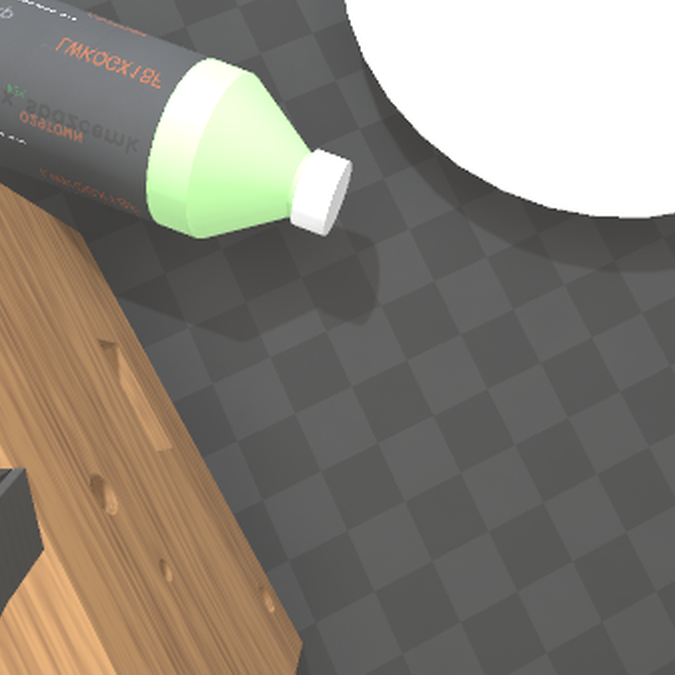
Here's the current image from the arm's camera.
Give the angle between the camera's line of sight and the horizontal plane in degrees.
84°
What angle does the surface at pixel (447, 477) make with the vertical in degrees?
90°
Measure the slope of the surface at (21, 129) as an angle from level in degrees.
44°
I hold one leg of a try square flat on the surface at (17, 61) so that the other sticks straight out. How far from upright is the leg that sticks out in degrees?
6°
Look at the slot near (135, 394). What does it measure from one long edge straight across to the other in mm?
19 mm
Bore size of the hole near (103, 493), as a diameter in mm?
11 mm
